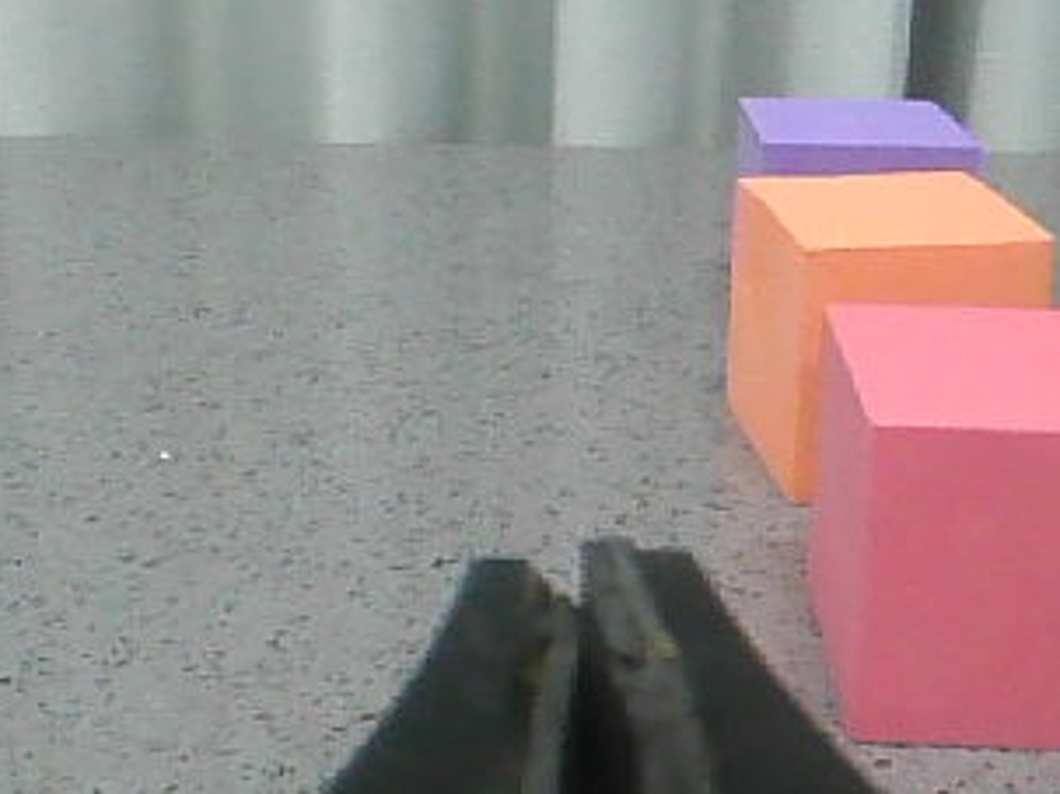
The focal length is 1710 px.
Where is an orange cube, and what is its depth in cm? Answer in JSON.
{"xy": [907, 236], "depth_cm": 38.1}
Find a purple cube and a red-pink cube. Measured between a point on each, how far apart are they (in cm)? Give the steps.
Purple cube: pixel (792, 138), depth ~ 47.6 cm
Red-pink cube: pixel (1026, 470), depth ~ 28.3 cm
Difference across the image ~ 7.2 cm
Depth difference = 47.6 - 28.3 = 19.3 cm
Total distance = sqrt(difference across the image**2 + depth difference**2) = sqrt(7.2**2 + 19.3**2) = 20.6 cm
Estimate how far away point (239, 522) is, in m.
0.375
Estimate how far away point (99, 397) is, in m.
0.443
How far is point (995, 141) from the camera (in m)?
0.731
